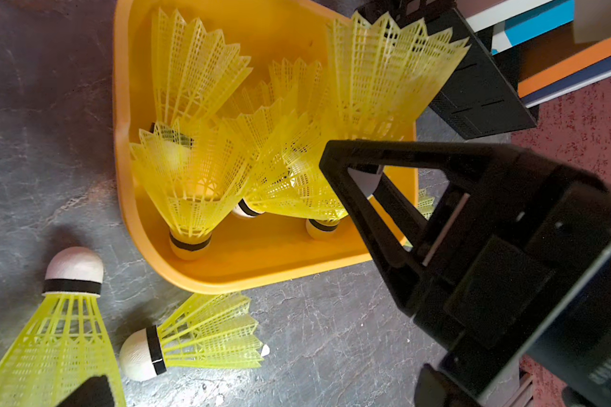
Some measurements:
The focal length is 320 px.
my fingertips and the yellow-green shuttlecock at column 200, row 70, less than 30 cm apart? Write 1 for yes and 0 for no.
1

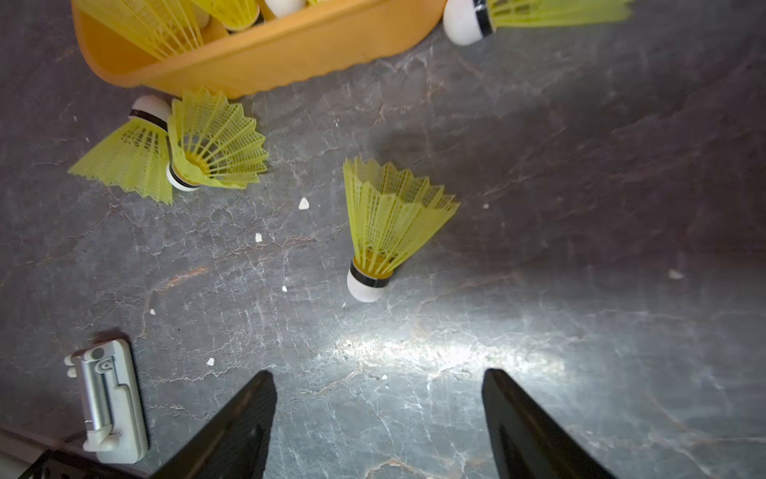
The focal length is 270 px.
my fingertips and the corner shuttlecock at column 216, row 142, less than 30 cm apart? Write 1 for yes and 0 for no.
1

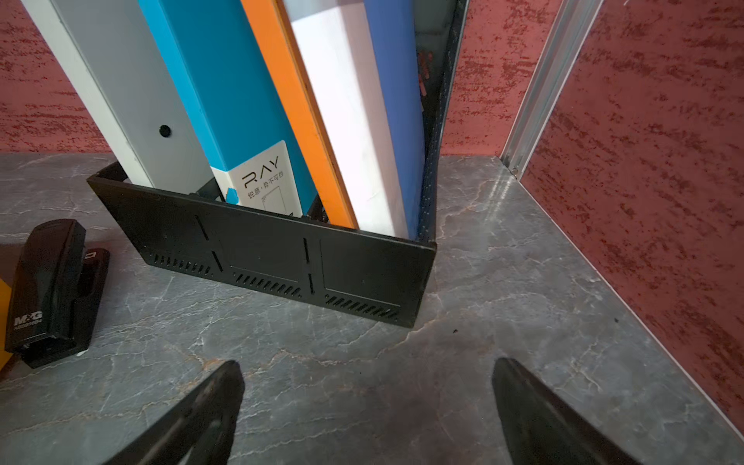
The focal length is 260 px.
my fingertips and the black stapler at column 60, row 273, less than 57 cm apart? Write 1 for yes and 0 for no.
1

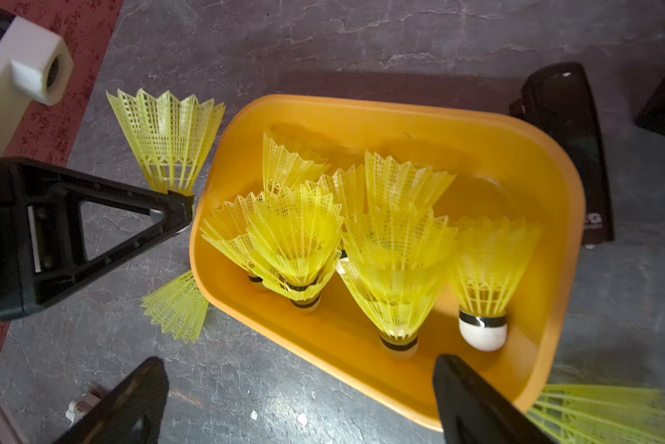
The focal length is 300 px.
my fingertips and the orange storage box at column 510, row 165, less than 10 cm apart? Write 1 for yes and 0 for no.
0

